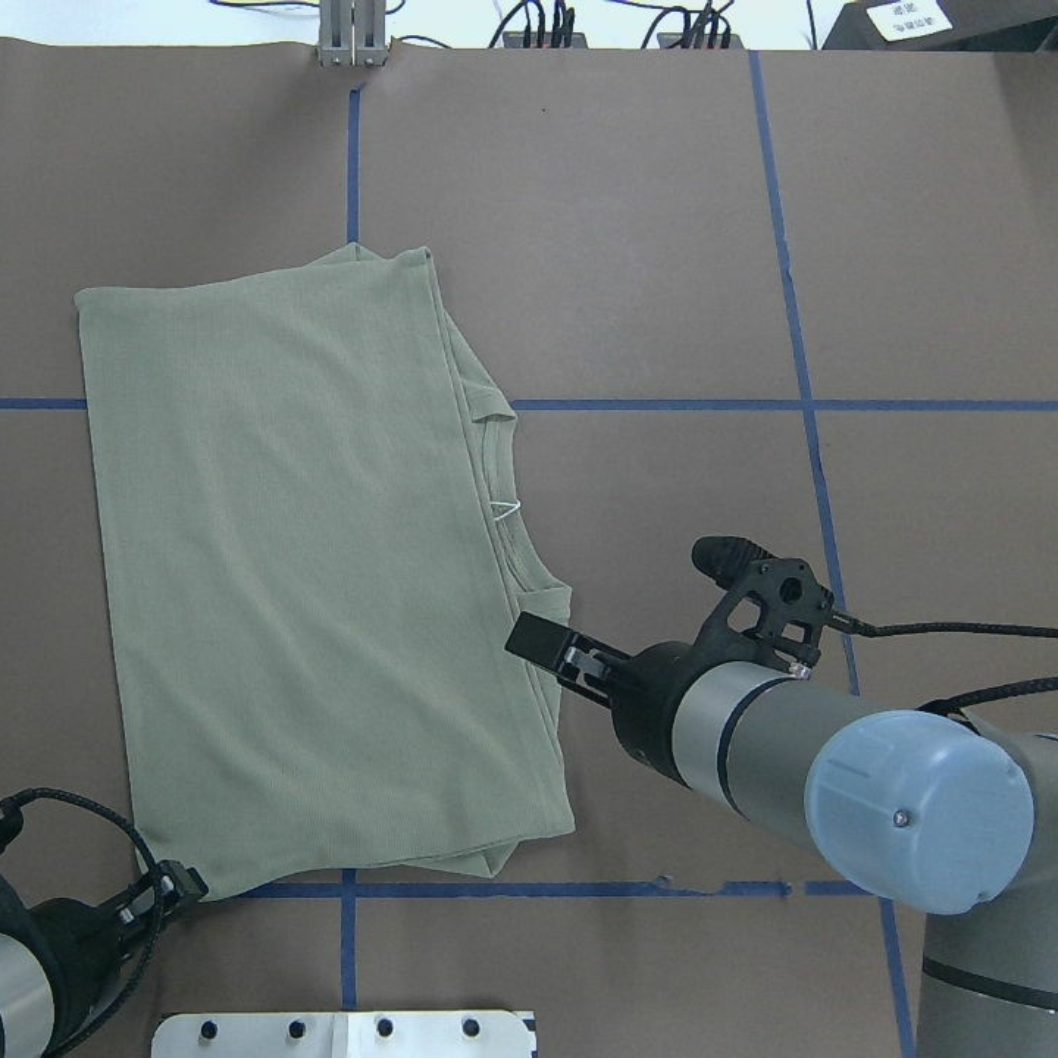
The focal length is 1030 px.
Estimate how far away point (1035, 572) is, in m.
0.854
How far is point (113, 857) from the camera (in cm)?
76.6
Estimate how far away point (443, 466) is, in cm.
86.9
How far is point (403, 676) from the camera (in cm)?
79.9
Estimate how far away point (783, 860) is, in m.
0.767
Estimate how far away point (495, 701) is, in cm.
80.6
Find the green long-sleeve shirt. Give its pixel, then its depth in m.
(321, 573), 0.832 m
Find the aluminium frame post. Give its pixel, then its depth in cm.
(353, 33), 99.3 cm
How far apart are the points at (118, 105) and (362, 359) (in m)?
0.382
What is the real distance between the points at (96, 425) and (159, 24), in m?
0.585
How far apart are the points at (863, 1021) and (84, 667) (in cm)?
63.2
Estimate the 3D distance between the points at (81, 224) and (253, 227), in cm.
16.2
